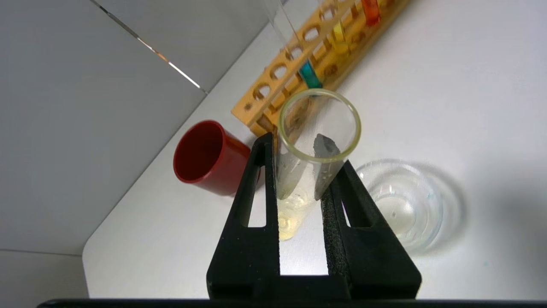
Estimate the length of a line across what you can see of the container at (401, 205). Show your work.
Real span ≈ 9.1 cm
Opposite edges: (384, 159), (434, 238)
Span in the image = √((434 − 384)² + (238 − 159)²) = 93 px
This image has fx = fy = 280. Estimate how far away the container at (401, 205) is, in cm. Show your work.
Depth = focal length × real span ÷ span in the image = 280 × 9.1 ÷ 93 = 27.4 cm
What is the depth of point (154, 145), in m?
0.510
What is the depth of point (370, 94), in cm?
34.4
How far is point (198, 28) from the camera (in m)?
0.441
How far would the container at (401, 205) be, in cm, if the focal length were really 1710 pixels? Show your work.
Depth = focal length × real span ÷ span in the image = 1710 × 9.1 ÷ 93 = 167.3 cm
